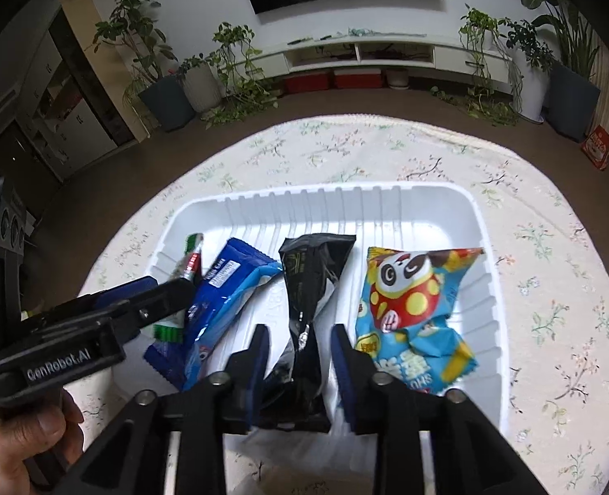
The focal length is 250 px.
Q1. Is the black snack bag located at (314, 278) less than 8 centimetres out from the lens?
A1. No.

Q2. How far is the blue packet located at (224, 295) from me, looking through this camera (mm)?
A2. About 157 millimetres.

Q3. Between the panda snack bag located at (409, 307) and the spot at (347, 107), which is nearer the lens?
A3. The panda snack bag located at (409, 307).

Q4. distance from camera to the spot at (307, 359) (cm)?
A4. About 11.1 centimetres.

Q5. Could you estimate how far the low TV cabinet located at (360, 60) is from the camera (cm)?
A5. About 126.4 centimetres.

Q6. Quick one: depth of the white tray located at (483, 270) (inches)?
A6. About 4.9 inches.

